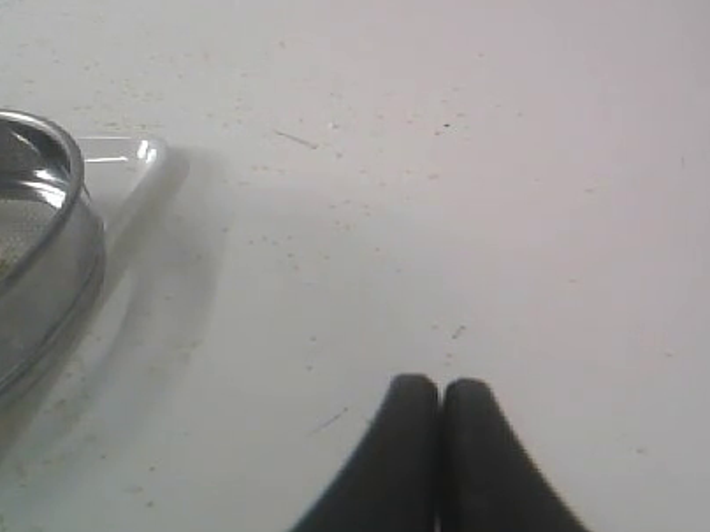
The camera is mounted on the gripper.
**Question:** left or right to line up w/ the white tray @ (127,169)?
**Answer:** left

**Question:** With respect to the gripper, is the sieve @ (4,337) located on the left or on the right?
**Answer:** left

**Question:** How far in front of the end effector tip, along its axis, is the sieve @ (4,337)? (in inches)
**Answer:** 6.9

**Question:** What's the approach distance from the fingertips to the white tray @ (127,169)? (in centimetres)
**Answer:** 34.6

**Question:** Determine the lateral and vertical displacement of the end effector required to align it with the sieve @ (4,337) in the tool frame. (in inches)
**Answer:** left 6.0, then down 3.1

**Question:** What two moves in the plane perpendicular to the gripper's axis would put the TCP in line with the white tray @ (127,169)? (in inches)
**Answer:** left 6.4, then down 2.7

